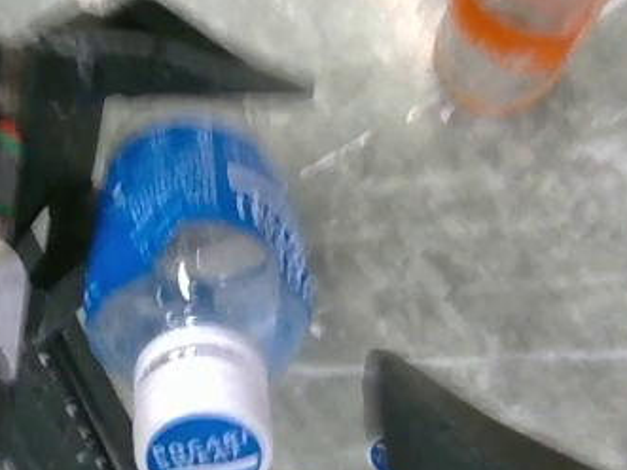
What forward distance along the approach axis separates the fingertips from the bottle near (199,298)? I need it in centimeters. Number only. 2.8
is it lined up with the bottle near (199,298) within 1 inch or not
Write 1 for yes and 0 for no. 1
